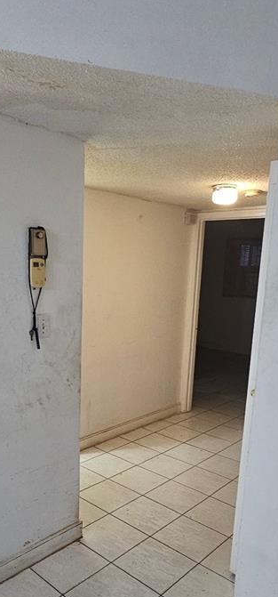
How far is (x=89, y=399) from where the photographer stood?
11.6ft

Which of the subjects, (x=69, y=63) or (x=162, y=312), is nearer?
(x=69, y=63)

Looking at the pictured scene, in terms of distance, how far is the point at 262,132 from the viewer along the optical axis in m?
1.94

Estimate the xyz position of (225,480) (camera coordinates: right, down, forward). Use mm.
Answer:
(617, 1310, 3060)

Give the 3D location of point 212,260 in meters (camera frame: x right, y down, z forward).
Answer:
(1.22, -0.58, 7.61)

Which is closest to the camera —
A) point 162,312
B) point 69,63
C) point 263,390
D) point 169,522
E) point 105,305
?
point 69,63

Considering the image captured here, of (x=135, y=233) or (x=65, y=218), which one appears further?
(x=135, y=233)

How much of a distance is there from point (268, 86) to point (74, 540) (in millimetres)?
2234

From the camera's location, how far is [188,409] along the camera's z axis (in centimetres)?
466

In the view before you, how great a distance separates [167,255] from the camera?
4196mm

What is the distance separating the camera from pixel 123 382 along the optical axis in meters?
3.84

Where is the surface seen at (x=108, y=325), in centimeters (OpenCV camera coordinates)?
(-25, 24, 365)

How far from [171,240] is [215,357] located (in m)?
3.63

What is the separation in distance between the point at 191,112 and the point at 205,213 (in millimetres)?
2743

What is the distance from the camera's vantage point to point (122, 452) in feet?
11.4

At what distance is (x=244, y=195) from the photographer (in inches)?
137

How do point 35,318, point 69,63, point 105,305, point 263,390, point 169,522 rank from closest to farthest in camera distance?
point 69,63 < point 263,390 < point 35,318 < point 169,522 < point 105,305

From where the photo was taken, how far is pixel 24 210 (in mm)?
1950

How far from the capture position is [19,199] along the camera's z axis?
1.93 metres

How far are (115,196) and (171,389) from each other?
2.00 m

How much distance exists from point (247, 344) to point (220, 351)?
0.58 meters

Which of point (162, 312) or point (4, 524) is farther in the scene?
point (162, 312)

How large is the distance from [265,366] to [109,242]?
2.16 m
